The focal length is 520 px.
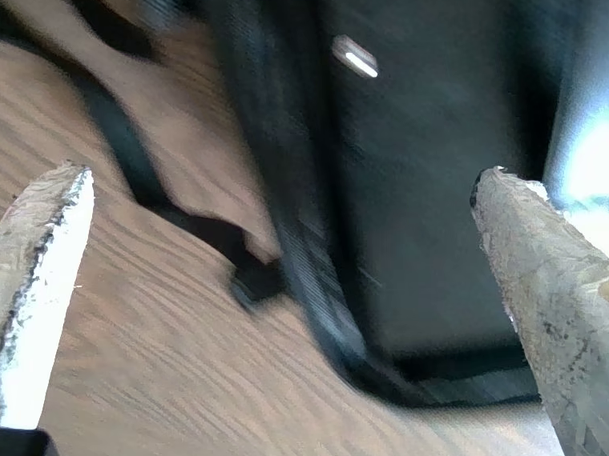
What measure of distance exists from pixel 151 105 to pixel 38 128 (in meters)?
0.080

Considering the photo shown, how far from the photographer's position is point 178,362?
0.404m

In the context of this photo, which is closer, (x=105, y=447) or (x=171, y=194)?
(x=171, y=194)

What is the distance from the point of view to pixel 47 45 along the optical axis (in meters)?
0.307

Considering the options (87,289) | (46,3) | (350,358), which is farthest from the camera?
(87,289)

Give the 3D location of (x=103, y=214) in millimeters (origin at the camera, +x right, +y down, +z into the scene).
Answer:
(-142, -9, 353)

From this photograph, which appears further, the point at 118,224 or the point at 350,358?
the point at 118,224

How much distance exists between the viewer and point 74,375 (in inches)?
15.96

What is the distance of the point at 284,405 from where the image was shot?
423 mm

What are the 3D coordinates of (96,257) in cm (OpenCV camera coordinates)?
(-15.3, 2.2, 36.6)

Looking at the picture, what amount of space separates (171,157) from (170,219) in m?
0.043

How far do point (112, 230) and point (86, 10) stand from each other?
14.7 cm

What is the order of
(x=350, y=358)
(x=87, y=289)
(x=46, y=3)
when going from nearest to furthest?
1. (x=350, y=358)
2. (x=46, y=3)
3. (x=87, y=289)

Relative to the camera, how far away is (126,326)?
1.277 ft

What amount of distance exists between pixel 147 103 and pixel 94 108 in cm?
3.4

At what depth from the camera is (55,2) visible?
29.8 cm

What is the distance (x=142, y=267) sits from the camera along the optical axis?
0.371m

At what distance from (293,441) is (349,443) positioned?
46 millimetres

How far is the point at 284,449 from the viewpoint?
17.34 inches

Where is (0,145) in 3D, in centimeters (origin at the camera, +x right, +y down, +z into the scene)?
(-20.8, -5.7, 33.1)

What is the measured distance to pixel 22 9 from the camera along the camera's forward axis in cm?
29.8

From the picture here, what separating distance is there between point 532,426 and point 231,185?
1.029ft
